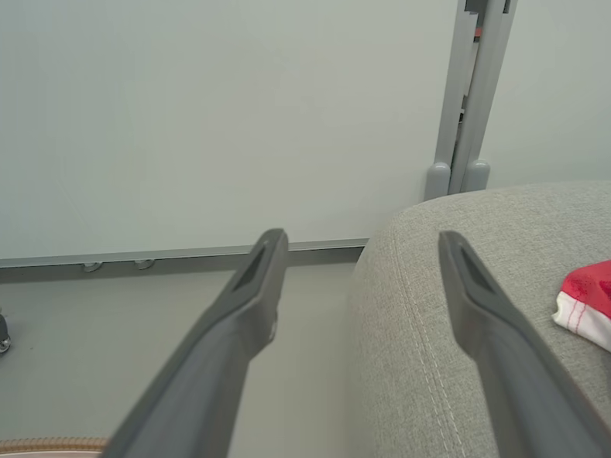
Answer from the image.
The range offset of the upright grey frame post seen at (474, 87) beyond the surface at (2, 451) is 0.134 meters.
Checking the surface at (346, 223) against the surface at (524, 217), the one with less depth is the surface at (524, 217).
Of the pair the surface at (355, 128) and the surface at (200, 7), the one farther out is the surface at (355, 128).
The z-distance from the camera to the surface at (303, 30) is 0.482 meters.
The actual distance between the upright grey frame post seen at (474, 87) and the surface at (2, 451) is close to 0.698 meters.
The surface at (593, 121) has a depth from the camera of 0.549 meters.
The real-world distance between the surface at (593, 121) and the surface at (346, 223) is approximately 0.440 meters.
